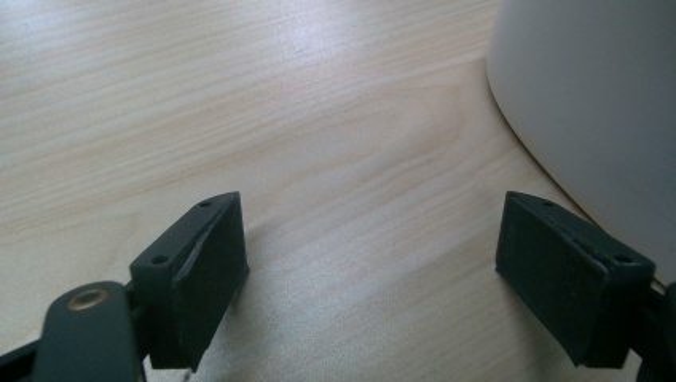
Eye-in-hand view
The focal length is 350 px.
the surface at (x=182, y=194) or the surface at (x=298, y=333) nearer camera: surface at (x=298, y=333)
the surface at (x=517, y=290) → the surface at (x=40, y=137) length (centimeters): 17.5
the surface at (x=554, y=271) camera distance (centimeters): 7.4
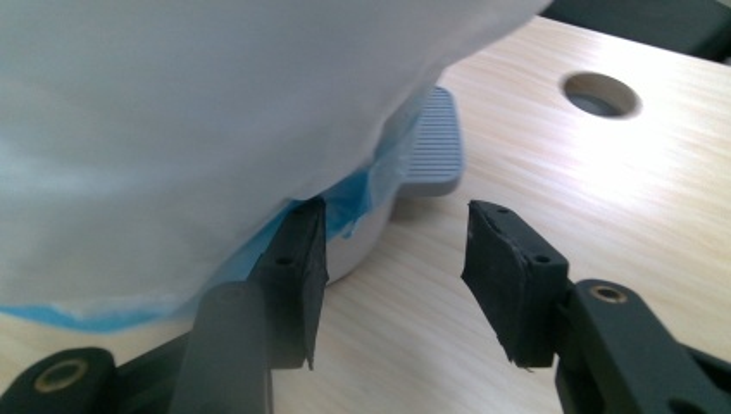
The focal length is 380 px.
the surface at (x=223, y=385) or the surface at (x=521, y=192) nearer camera: surface at (x=223, y=385)
the surface at (x=307, y=249) → the surface at (x=723, y=119) length (centimeters): 30.1
the surface at (x=307, y=249) camera distance (centimeters): 8.0
